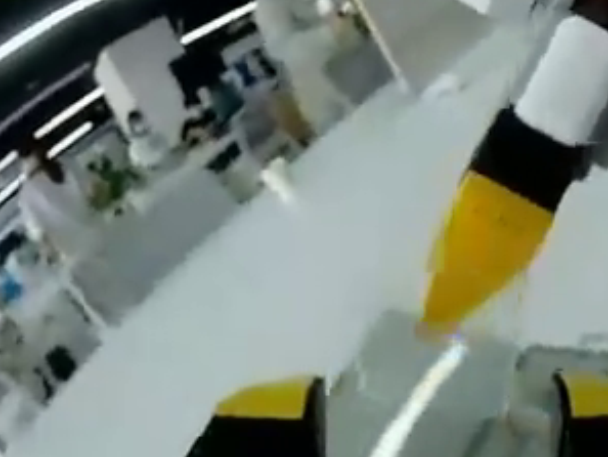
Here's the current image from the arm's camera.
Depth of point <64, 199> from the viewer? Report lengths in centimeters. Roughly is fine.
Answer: 222
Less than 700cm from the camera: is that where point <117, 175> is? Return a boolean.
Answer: true
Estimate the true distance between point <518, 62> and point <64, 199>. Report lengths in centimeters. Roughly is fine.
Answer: 233
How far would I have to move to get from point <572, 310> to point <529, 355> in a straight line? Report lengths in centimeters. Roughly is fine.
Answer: 10
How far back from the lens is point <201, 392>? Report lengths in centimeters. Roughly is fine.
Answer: 58
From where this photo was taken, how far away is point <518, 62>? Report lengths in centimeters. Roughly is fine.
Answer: 97
